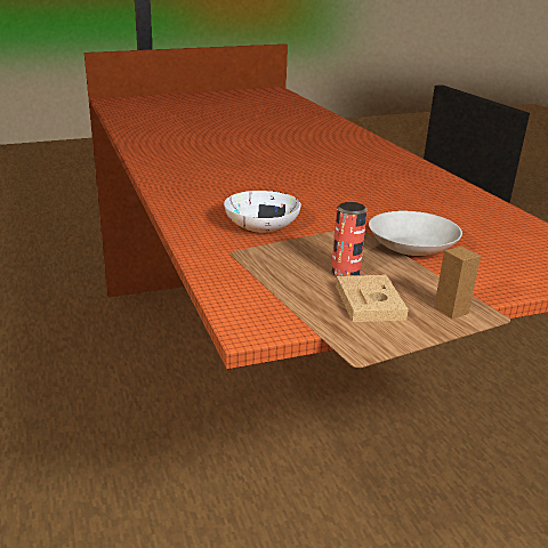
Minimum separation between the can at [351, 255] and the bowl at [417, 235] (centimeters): 8.0
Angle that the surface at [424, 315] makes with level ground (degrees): 0
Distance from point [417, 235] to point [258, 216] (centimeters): 34.1
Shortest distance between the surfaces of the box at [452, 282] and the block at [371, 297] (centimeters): 5.9
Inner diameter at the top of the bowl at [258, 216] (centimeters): 15.8
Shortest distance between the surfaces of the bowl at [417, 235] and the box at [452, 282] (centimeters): 13.7
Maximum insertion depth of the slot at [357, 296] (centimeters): 0.7
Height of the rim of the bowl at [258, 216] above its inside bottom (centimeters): 5.0
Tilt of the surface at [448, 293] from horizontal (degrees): 90
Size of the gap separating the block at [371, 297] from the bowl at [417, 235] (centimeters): 9.9
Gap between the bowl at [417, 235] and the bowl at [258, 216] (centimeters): 14.5
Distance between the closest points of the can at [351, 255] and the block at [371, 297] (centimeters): 2.0
